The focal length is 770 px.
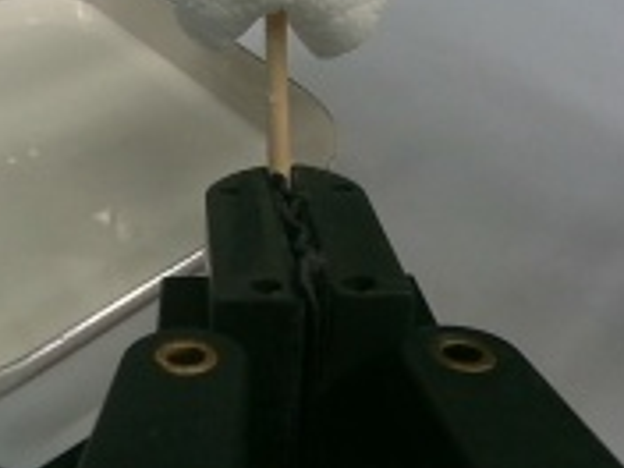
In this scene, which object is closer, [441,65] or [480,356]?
[480,356]

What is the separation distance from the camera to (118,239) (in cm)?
20.3

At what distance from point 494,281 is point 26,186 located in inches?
5.32

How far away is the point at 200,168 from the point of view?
0.750 feet

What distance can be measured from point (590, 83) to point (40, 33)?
0.211 meters

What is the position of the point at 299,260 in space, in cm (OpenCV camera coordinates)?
(-0.2, 0.3, 8.6)

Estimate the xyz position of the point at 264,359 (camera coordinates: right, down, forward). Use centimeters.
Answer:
(-0.5, 1.3, 7.8)

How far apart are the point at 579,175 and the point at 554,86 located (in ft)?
0.169

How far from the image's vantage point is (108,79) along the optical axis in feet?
0.813

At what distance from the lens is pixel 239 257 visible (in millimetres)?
85

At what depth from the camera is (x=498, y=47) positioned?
0.320 metres

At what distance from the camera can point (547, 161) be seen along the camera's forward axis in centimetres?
27.4

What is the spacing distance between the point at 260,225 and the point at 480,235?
15.8 cm

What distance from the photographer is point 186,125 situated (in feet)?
0.789

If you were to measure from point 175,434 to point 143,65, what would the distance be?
214mm

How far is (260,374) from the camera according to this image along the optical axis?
7.8 centimetres

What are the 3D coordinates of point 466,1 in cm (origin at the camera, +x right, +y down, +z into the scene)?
(6.5, -10.1, 34.1)

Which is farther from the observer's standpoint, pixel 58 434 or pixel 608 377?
pixel 608 377

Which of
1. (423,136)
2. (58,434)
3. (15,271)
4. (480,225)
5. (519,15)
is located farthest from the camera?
(519,15)

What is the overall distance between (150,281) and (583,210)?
14.8 centimetres

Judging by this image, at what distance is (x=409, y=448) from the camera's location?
0.074 metres

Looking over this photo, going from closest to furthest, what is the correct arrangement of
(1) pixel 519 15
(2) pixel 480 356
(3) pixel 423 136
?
(2) pixel 480 356, (3) pixel 423 136, (1) pixel 519 15

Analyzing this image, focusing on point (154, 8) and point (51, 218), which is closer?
point (51, 218)
